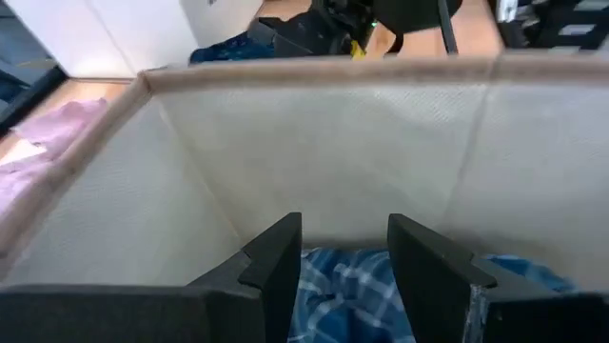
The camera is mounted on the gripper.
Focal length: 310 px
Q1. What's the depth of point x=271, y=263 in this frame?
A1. About 0.068 meters

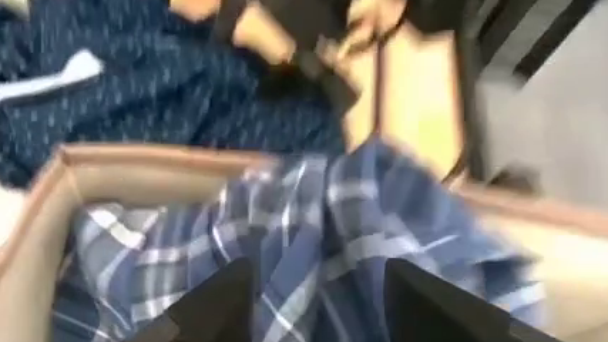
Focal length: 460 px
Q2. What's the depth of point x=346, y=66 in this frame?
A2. About 0.537 meters

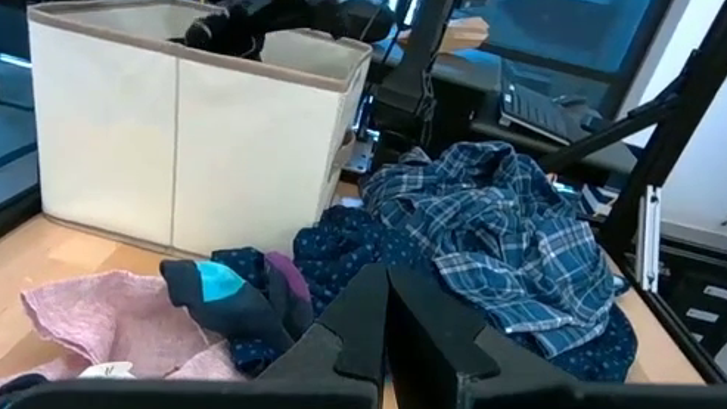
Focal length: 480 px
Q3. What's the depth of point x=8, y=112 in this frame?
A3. About 2.759 meters

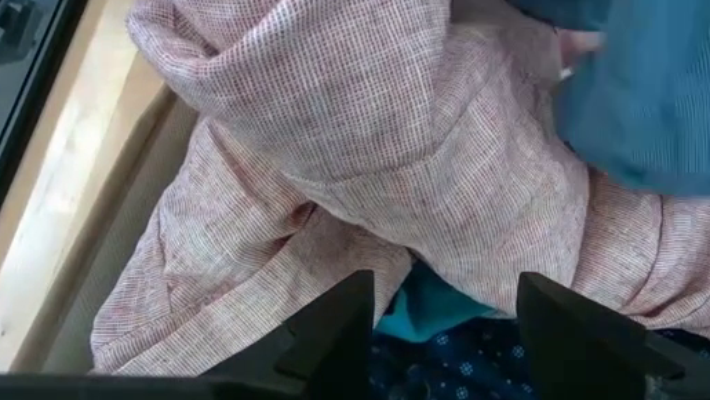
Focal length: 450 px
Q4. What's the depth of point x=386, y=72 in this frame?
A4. About 0.099 meters

